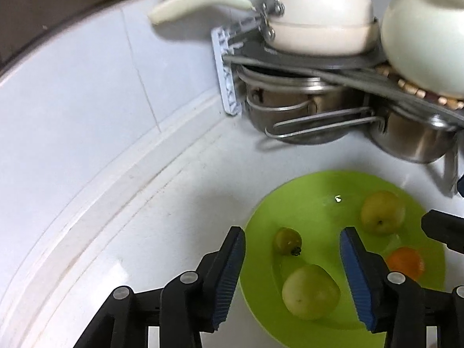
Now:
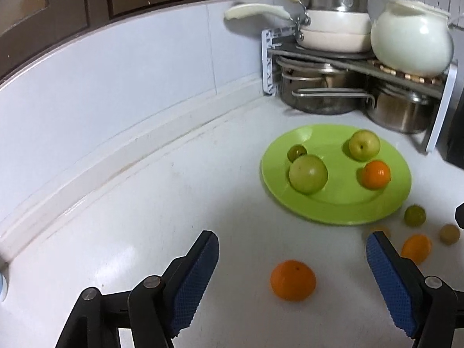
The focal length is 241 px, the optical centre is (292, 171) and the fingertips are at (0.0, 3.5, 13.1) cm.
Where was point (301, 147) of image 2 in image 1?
[293, 233]
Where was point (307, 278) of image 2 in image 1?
out of view
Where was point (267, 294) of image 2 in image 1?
out of view
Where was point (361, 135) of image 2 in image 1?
[379, 204]
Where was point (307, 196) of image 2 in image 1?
[315, 322]
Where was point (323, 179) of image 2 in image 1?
[336, 300]
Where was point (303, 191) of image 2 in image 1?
[309, 319]
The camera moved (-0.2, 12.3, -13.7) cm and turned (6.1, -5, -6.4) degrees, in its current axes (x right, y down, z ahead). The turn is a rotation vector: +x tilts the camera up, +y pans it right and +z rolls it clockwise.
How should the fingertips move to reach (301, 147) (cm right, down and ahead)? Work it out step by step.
In image 1: (293, 233)
Lens distortion: small
With the camera's turn undone = (293, 233) rotated by (-6.1, 5, 6.4) degrees = (306, 262)
Parallax in y = 262 - 147 = 115 px
Pixels from centre = 262 - 171 = 91 px
Depth = (focal length × move down - pixels from centre × move ahead) / parallax = (241 × 12.3 - 91 × (-13.7)) / 115 = (2964.3 - (-1246.7)) / 115 = 4211 / 115 = 36.6 cm
Right of the camera = (x - centre x) × depth / focal length = (301 - 292) × 36.6 / 241 = 1.4 cm
Down from the camera = (y - centre y) × depth / focal length = (147 - 171) × 36.6 / 241 = -3.6 cm
Offset = (right, down, depth) - fingertips = (1.4, -3.6, 36.6) - (0.0, 3.5, 13.1) = (1.4, -7.1, 23.5) cm
Is that point where the fingertips would close? no
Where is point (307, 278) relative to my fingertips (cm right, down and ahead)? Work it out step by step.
In image 1: out of view, so can't triangulate
Depth by eye ≈ 20.6 cm
Right of the camera ≈ 1.4 cm
Down from the camera ≈ 9.8 cm
Offset = (right, down, depth) - fingertips = (1.4, 9.8, 20.6) - (0.0, 3.5, 13.1) = (1.4, 6.3, 7.5) cm
Is that point where the fingertips would close? no
